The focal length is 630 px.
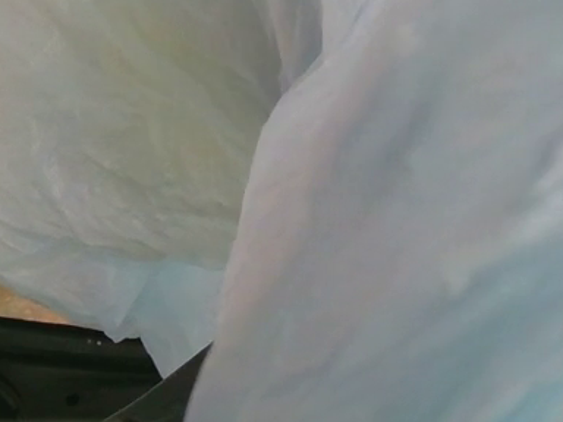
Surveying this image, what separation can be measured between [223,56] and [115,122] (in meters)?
0.05

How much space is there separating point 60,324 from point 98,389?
3.6 cm

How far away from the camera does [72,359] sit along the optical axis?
0.28 meters

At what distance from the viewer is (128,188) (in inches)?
9.85

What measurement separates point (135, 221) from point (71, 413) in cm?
10.1

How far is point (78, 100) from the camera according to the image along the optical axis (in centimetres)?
24.5

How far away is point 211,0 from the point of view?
0.25 metres

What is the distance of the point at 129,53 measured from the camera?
246 mm

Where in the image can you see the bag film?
[503, 179]

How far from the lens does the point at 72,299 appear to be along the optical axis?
26.3 centimetres

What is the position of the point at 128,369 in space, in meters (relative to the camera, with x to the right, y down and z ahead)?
(-0.071, 0.074, 0.297)

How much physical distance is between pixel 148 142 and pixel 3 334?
0.340 ft

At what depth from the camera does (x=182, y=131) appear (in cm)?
25.0

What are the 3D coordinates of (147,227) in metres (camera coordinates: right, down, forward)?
(-0.053, 0.007, 0.253)

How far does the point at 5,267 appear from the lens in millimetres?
257
